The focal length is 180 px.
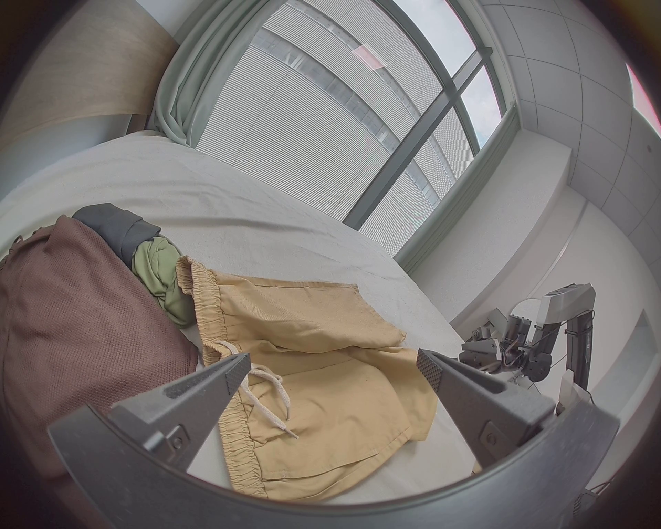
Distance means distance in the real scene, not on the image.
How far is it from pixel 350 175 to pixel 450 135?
1.104 m

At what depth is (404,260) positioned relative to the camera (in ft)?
6.132

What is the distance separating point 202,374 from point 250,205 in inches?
24.61

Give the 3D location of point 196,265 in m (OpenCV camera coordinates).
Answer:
(-0.161, 0.001, 0.183)

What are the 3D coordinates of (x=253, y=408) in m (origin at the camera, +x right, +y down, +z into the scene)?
(-0.083, 0.156, 0.150)

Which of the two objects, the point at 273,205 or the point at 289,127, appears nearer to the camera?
the point at 273,205

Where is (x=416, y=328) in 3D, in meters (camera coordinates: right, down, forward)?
(0.329, 0.239, 0.609)

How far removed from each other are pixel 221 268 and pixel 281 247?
20.8 cm

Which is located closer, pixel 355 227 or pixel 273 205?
pixel 273 205

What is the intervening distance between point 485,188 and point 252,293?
2.561 meters

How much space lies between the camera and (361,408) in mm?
229

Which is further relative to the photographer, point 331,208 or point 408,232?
point 408,232

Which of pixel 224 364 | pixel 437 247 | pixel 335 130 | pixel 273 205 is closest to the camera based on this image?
pixel 224 364

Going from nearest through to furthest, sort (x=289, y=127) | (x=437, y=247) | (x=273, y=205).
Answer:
(x=273, y=205), (x=289, y=127), (x=437, y=247)

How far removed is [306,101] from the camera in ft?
2.737

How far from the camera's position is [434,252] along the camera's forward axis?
1941 mm

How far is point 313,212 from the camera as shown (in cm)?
108.0

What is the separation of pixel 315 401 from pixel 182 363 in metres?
0.174

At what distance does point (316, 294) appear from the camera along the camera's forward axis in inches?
16.26

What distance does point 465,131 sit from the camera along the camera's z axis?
4.074ft

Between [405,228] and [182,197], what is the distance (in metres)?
1.825

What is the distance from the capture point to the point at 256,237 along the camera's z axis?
0.440 m

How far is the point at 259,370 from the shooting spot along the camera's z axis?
7.24 inches
